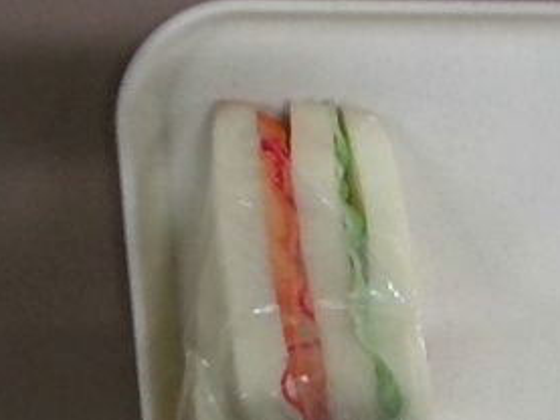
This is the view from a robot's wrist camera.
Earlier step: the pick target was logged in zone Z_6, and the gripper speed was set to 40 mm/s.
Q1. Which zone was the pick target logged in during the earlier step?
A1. The pick target was logged in zone Z_6.

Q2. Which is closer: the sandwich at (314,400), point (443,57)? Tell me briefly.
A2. The sandwich at (314,400).

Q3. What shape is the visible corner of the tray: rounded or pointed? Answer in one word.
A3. Rounded

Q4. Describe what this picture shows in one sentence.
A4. A sandwich with orange-red and green fillings, covered in clear plastic wrap, rests on a pale tray with a rounded corner.

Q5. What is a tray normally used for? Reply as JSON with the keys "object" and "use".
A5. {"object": "tray", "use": "holding and carrying items"}

